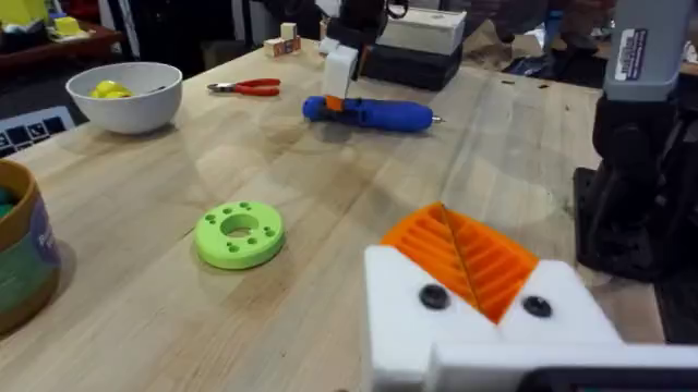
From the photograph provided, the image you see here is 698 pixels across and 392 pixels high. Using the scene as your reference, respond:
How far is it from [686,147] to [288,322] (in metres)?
0.41

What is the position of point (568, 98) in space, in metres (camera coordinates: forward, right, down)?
(0.788, 0.442, -0.202)

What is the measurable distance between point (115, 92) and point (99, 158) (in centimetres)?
11.1

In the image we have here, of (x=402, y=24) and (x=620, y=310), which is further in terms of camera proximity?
(x=402, y=24)

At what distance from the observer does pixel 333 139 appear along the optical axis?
1.993 feet

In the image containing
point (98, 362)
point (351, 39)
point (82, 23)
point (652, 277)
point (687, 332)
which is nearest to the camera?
point (98, 362)

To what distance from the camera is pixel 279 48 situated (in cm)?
92.9

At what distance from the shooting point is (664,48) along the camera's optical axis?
35.1cm

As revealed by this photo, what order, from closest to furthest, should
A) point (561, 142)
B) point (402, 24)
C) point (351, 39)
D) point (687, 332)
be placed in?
point (687, 332) → point (351, 39) → point (561, 142) → point (402, 24)

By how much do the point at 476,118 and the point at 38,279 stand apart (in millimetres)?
640

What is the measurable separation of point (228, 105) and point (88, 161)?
0.24 metres

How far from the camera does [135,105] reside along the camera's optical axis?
0.53 metres

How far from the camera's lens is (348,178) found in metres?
0.52

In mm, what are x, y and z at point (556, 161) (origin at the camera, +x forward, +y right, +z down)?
(583, 310, -57)

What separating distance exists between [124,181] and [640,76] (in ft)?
1.88

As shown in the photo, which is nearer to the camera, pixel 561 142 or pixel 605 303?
pixel 605 303

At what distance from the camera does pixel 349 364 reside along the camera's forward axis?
1.017ft

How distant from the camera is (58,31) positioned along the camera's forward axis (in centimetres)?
135.1

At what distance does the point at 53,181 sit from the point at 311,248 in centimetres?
34.3

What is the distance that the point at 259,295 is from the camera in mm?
359

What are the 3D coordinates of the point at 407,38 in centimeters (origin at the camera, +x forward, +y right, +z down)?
(81.0, 12.5, -33.0)

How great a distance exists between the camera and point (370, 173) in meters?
0.53

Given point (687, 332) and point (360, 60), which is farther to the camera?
point (360, 60)
